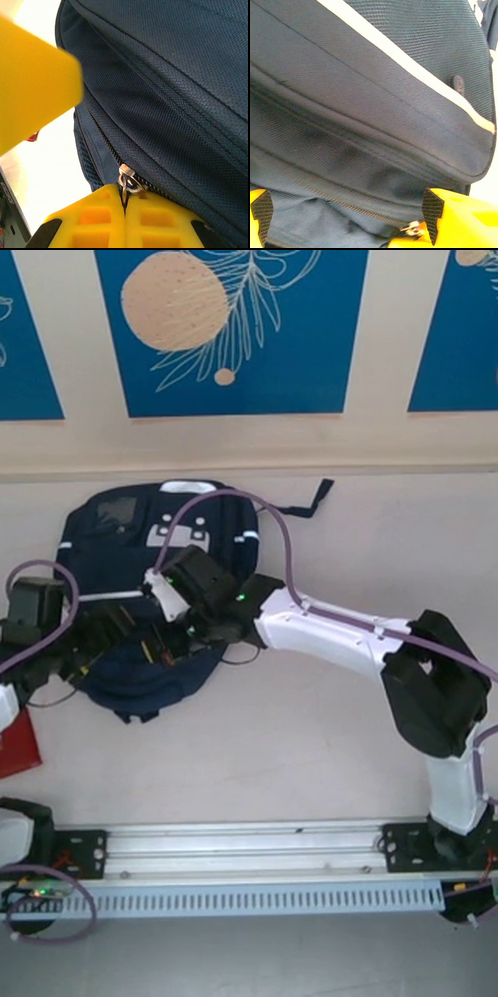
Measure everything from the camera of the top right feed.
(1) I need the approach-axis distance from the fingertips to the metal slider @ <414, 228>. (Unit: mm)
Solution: 13 millimetres
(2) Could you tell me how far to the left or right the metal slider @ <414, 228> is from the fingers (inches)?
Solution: 1.6 inches right
